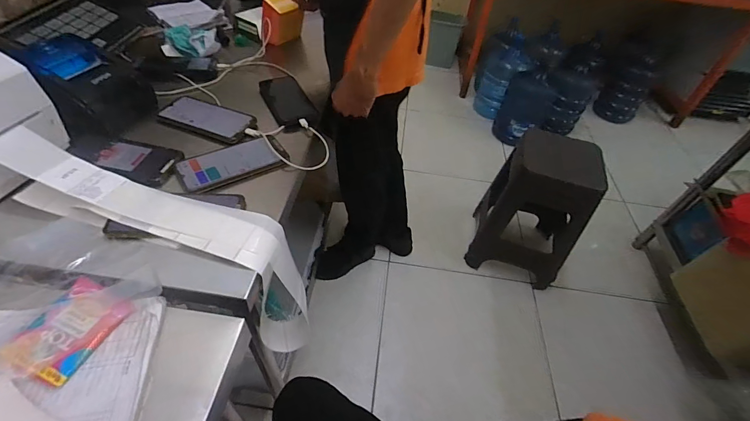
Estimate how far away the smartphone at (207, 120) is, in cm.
65.8
